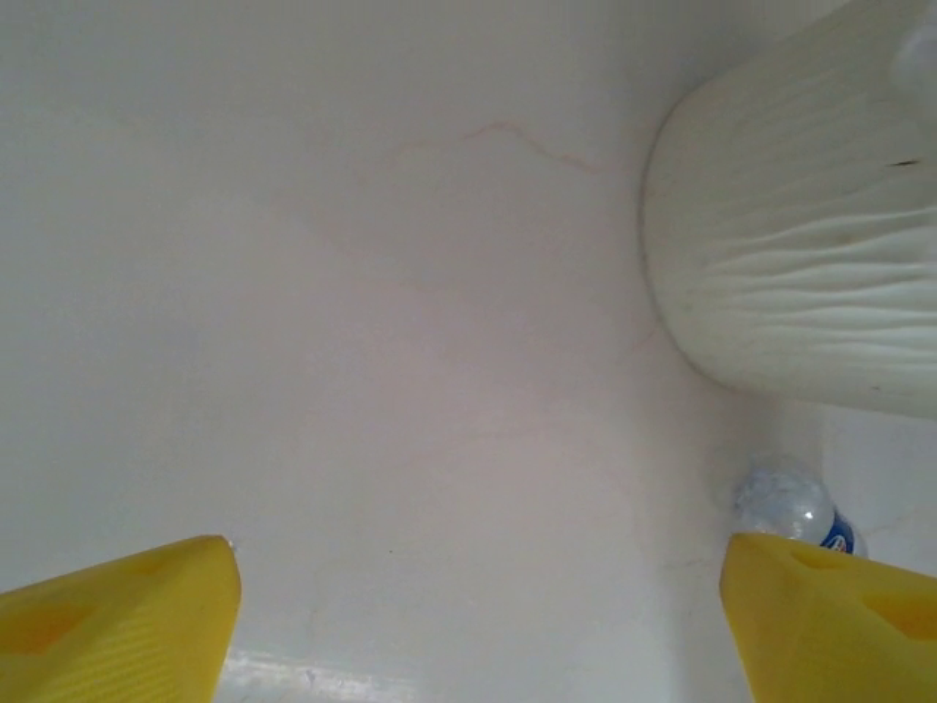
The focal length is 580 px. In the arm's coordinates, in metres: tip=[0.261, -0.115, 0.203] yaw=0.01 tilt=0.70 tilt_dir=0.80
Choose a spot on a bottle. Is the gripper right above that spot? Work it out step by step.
Bottle: at (782, 498)
Spot straight below the gripper: (263, 442)
Error right in the image ≈ 0.308 m
Error up in the image ≈ -0.055 m
Image right, in the arm's axes = (cos(yaw), sin(yaw)) = (cos(0.01), sin(0.01)) = (1.000, 0.010)
Image up, in the arm's axes = (-sin(yaw), cos(yaw)) = (-0.010, 1.000)
Move = error right × image right + error up × image up = 0.308 × (1.000, 0.010) + (-0.055) × (-0.010, 1.000) = (0.309, -0.052) m
Target = tip + move = (0.261, -0.115) + (0.309, -0.052) = (0.570, -0.167) m
Length of the move = √(0.309² + (-0.052)²) = 0.313 m
Lined up (within 0.02 m)? 0.313 ≥ 0.02, so no
